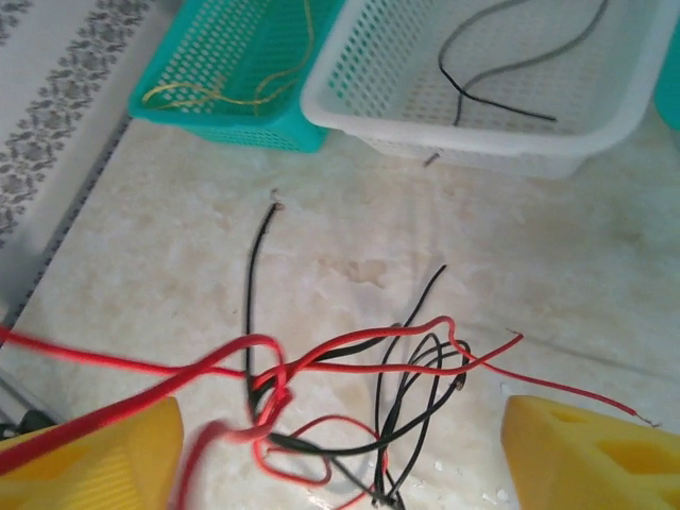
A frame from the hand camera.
depth from camera for the spot at (534, 432)
78 millimetres.
So is the spot at (540, 143) further from the camera than 180 millimetres, would you say?
Yep.
How far away does the spot at (468, 217) sit from the point where this was shot?
384 millimetres.
Would the spot at (247, 247) be farther from the viewpoint than the spot at (175, 192)?
Nope.
Distance of the spot at (548, 80) from the lens?
392 millimetres.
